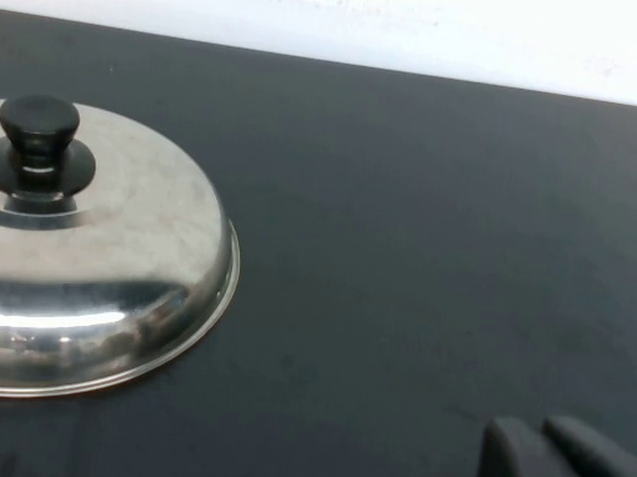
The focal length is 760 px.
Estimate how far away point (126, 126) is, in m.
0.448
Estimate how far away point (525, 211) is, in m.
0.531
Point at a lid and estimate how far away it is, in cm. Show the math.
Location: (31, 247)
Endpoints: (38, 96), (38, 396)
Apparent size = 396 - 96 = 300 px
Physical size ≈ 14.9 cm
Depth = focal length * physical size / apparent size = 760 * 14.9 / 300 = 37.7 cm
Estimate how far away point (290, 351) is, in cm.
38.7
